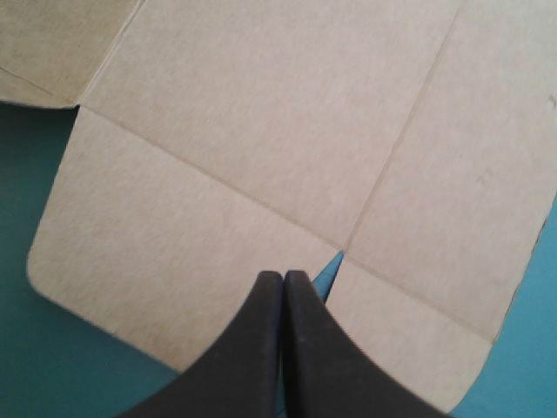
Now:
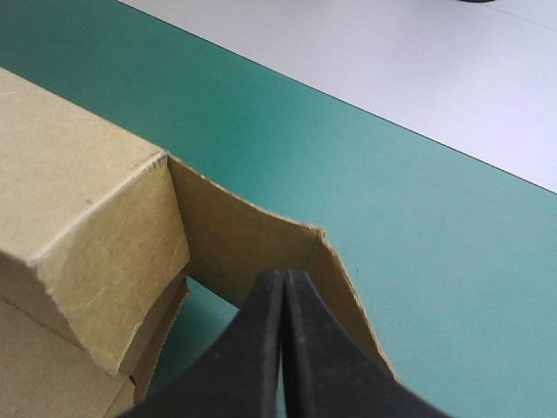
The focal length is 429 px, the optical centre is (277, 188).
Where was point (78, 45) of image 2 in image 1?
out of view
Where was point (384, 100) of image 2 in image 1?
out of view
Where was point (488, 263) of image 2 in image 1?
out of view
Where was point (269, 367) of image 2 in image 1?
on the gripper
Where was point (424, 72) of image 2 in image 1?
out of view
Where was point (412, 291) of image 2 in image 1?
out of view
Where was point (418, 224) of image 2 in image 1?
out of view
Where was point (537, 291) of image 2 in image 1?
out of view
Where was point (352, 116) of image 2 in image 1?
out of view
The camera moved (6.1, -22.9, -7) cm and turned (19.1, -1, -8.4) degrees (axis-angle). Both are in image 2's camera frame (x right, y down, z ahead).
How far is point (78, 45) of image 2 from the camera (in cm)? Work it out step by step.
In image 1: out of view, so can't triangulate
Estimated depth ≈ 62.2 cm
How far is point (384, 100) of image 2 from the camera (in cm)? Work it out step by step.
In image 1: out of view, so can't triangulate
Estimated depth ≈ 61.1 cm
